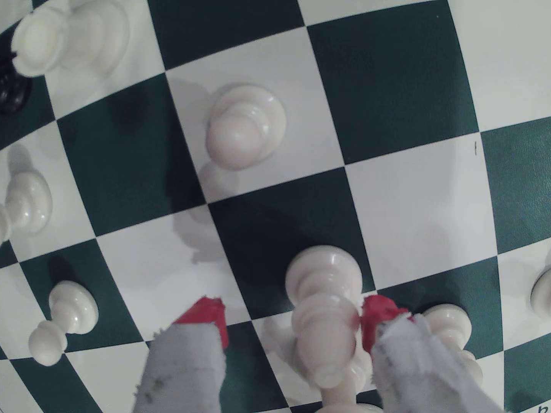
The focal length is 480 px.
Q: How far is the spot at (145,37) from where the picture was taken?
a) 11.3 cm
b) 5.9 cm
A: a
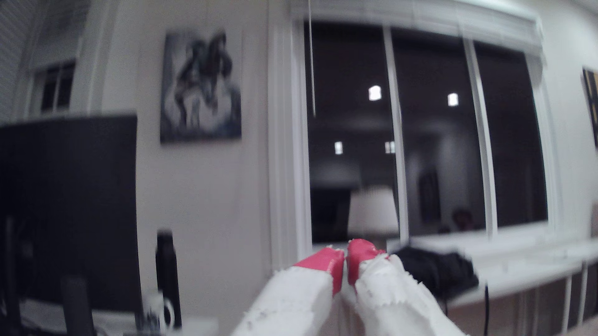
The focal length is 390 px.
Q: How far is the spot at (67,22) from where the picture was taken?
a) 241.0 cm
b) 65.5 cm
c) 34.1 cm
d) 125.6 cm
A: d
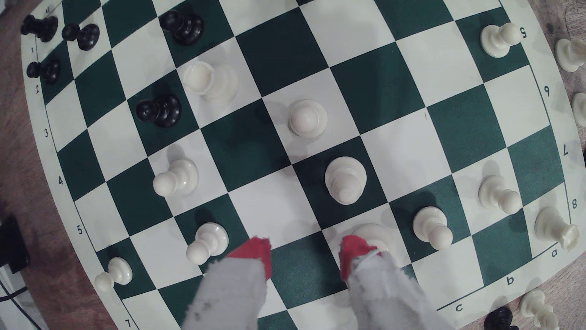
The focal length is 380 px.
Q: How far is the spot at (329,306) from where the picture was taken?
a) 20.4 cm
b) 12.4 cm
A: a
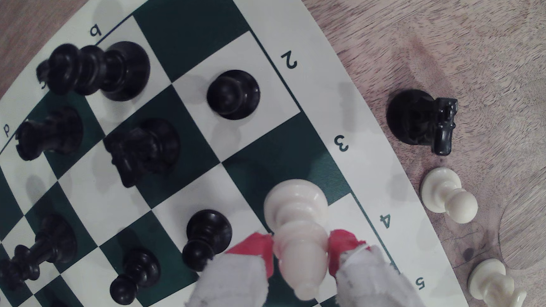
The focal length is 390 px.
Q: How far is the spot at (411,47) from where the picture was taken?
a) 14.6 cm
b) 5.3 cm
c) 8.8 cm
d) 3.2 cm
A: a
